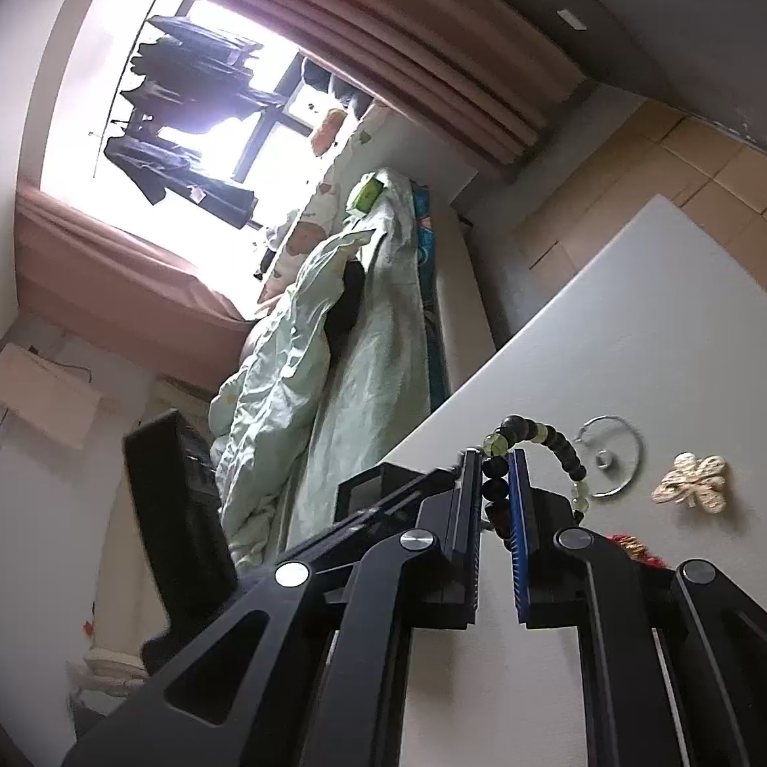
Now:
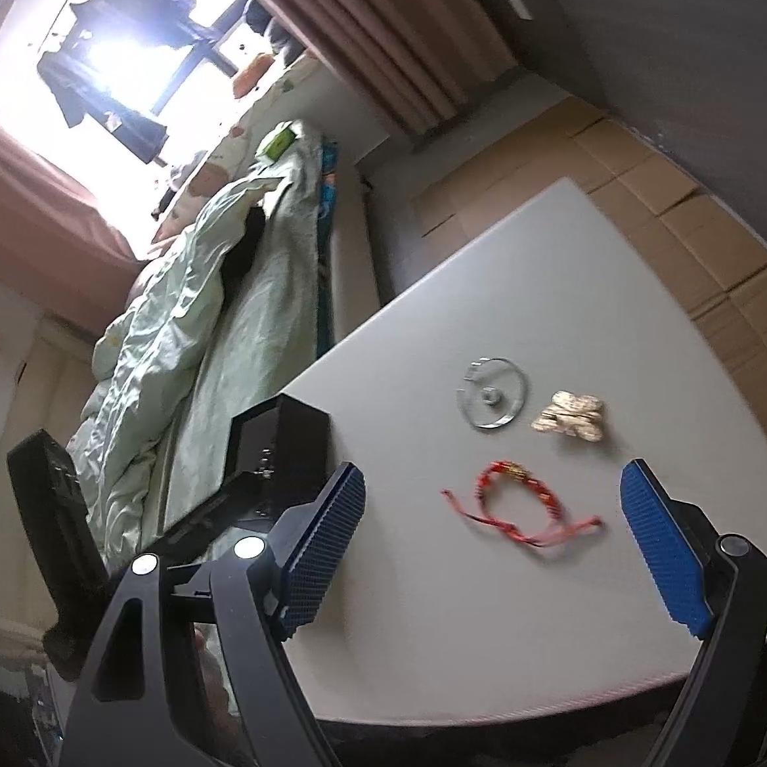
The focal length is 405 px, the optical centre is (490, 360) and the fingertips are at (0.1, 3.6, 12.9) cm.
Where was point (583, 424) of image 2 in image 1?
[705, 493]
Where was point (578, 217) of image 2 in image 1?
[675, 237]
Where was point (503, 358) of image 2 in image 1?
[615, 416]
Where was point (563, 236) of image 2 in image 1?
[661, 266]
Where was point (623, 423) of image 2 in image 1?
[748, 485]
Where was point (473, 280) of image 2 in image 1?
[575, 326]
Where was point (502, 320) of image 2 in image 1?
[609, 371]
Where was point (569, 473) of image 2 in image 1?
[691, 549]
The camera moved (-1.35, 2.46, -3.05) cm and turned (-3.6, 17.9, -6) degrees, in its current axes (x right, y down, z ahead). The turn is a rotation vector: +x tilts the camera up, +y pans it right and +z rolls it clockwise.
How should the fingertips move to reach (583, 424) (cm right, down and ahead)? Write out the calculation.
In image 1: (705, 493)
Lens distortion: too large to triangulate
Estimated depth: about 23.3 cm
Right of the camera: about 5.5 cm
Down from the camera: about 3.8 cm
From the fingertips = (right, down, depth) - fingertips = (5.5, 3.8, 23.3) - (0.1, 3.6, 12.9) = (5.4, 0.2, 10.4) cm
Between the fingers? no
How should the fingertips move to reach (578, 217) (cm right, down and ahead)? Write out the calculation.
In image 1: (675, 237)
Lens distortion: too large to triangulate
Estimated depth: about 30.4 cm
Right of the camera: about 7.0 cm
Down from the camera: about -11.4 cm
From the fingertips = (right, down, depth) - fingertips = (7.0, -11.4, 30.4) - (0.1, 3.6, 12.9) = (6.9, -15.0, 17.5) cm
Between the fingers? no
